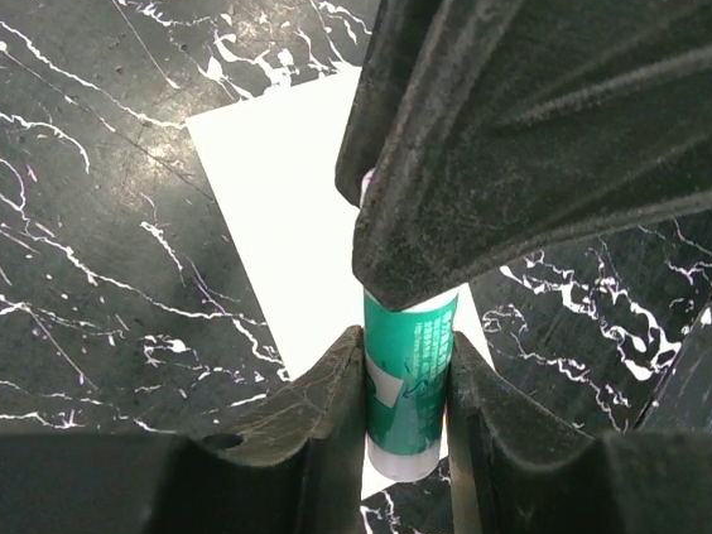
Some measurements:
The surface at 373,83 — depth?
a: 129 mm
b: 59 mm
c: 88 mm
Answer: c: 88 mm
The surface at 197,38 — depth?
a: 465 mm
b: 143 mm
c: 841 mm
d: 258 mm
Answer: d: 258 mm
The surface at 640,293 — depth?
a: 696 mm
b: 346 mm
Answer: b: 346 mm
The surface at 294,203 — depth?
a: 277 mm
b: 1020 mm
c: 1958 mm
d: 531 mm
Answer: a: 277 mm
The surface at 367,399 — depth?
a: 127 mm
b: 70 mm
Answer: a: 127 mm
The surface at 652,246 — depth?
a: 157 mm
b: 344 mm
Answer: b: 344 mm
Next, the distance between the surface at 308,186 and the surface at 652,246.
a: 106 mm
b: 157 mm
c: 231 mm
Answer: c: 231 mm
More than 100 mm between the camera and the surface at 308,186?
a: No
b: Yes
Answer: b: Yes
